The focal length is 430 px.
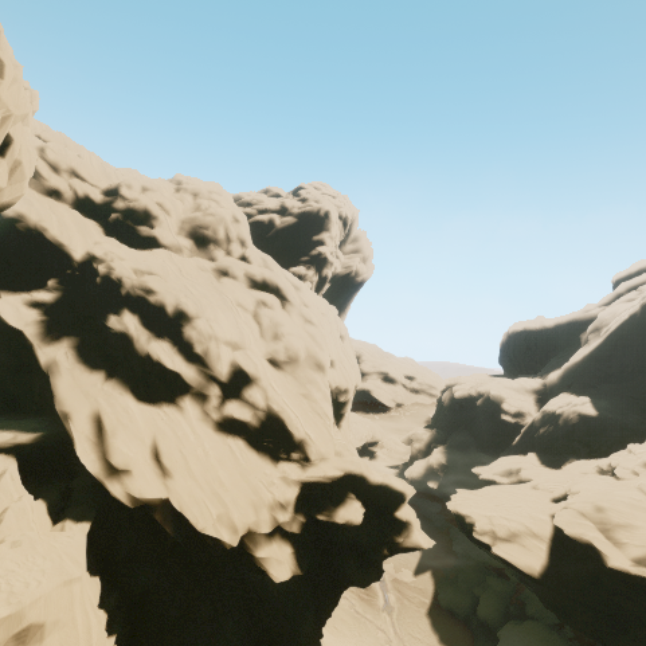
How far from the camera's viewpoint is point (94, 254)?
33.7 meters

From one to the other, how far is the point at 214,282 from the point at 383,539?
75.8 feet

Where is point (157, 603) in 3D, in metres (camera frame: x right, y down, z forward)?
(-8.16, 14.06, 21.68)

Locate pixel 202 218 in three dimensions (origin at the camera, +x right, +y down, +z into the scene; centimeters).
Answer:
(-1080, -942, 4098)

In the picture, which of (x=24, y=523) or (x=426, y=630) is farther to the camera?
(x=426, y=630)

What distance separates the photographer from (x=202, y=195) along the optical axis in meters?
43.6

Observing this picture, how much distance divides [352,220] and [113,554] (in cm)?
5691

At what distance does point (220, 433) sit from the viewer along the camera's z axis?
27294mm

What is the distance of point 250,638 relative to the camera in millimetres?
23462

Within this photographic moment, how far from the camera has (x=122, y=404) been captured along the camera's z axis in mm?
25495

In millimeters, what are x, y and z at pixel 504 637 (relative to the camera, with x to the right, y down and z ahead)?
(16568, 28736, 36425)

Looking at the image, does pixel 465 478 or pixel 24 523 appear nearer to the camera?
pixel 24 523

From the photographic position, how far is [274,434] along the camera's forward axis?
28260mm

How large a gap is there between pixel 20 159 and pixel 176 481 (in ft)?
53.4

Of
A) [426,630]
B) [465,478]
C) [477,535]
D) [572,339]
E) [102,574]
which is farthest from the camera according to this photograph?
[572,339]

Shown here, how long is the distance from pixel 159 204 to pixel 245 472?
1026 inches

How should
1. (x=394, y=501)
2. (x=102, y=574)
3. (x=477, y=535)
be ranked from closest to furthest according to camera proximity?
(x=102, y=574)
(x=394, y=501)
(x=477, y=535)

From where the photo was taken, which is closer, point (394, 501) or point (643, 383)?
point (394, 501)

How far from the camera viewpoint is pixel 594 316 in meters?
73.7

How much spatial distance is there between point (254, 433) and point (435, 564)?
37.7 meters

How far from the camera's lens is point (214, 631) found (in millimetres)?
22560

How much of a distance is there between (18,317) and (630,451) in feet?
182

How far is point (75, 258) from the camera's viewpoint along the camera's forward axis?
109 ft
